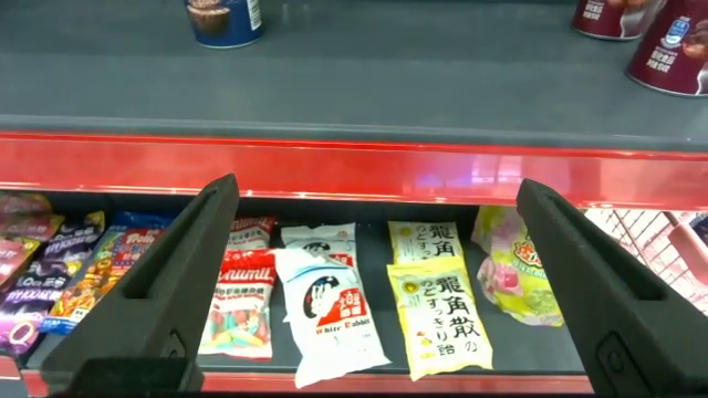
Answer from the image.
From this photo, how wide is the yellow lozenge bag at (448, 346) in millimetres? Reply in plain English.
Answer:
About 104mm across.
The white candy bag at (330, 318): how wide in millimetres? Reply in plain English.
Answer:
Around 104mm across.
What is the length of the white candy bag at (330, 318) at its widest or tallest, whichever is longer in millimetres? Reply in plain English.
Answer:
Best guess, 163mm.
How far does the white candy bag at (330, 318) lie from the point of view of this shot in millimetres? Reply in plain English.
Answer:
The camera is 474mm from the white candy bag at (330, 318).
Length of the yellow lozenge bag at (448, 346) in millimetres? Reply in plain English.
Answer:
160mm.
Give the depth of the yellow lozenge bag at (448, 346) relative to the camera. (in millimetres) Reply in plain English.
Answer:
That's 467mm.
